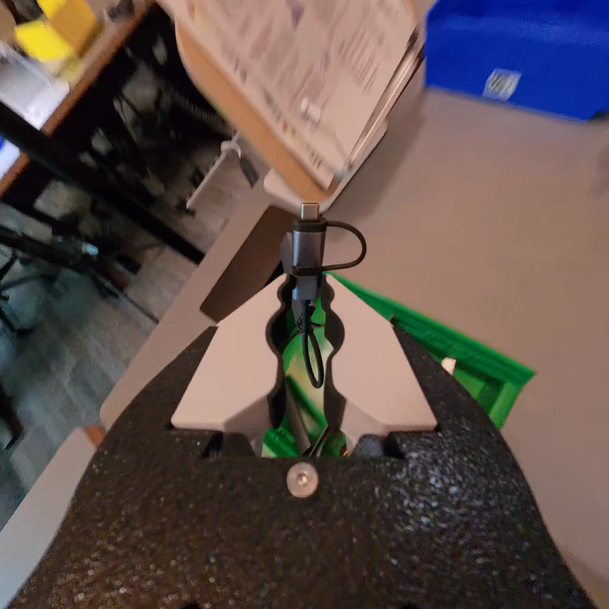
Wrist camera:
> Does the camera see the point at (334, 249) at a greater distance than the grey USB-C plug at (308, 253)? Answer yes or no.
yes
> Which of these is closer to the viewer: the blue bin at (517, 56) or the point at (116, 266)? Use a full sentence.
Of the blue bin at (517, 56) and the point at (116, 266), the shallower in depth is the blue bin at (517, 56).
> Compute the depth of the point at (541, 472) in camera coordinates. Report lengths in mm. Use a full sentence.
Looking through the camera, the point at (541, 472) is about 285 mm away.
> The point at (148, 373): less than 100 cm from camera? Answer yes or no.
yes
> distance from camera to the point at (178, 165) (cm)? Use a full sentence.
Measured from the camera, the point at (178, 165) is 178.5 cm away.
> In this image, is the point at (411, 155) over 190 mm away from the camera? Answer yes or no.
yes
